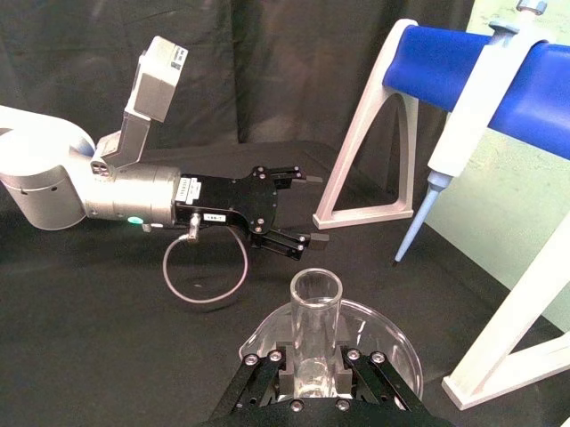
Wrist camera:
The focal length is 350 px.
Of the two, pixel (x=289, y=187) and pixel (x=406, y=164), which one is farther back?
Pixel (x=406, y=164).

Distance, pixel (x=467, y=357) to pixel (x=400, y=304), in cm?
About 11.0 centimeters.

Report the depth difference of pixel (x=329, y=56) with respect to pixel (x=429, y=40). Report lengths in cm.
About 36.4 centimeters.

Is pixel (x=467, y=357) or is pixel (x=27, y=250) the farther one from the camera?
Pixel (x=27, y=250).

